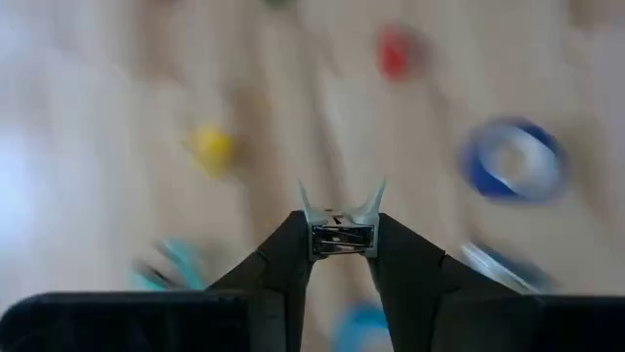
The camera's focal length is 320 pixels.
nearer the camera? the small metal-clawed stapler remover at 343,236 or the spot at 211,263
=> The small metal-clawed stapler remover at 343,236.
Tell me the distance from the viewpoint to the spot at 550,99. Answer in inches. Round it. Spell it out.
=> Ten inches.
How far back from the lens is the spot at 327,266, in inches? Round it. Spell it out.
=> Ten inches.
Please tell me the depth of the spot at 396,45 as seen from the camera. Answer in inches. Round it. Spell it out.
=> Eleven inches.
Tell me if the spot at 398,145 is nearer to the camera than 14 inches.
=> Yes.
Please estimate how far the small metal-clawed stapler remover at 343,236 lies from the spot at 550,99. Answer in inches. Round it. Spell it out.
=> Eleven inches.
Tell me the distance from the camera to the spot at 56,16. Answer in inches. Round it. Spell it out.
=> Twelve inches.
